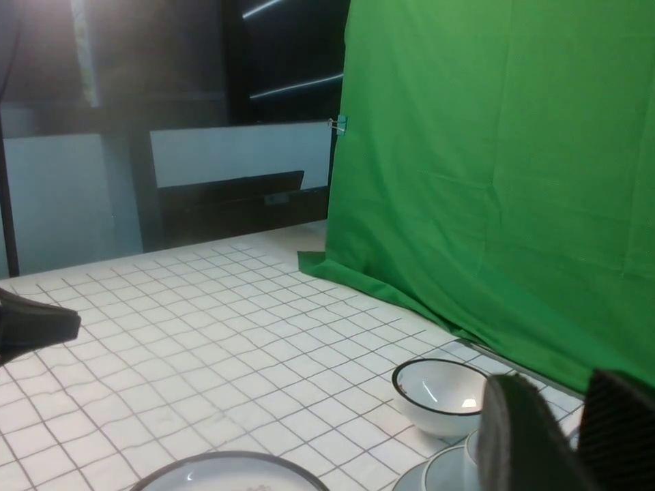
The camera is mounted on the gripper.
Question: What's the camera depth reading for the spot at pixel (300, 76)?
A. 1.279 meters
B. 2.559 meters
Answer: A. 1.279 meters

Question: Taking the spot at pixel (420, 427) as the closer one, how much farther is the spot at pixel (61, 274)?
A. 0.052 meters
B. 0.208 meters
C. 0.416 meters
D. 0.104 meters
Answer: C. 0.416 meters

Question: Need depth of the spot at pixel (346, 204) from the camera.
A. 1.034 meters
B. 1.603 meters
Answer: A. 1.034 meters

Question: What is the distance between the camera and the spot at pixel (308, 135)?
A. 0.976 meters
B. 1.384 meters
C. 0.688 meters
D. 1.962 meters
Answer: B. 1.384 meters

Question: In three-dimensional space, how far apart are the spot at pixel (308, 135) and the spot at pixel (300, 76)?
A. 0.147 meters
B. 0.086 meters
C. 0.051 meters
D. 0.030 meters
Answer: A. 0.147 meters

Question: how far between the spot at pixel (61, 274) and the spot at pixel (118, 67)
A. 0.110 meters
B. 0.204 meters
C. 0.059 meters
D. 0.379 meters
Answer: D. 0.379 meters

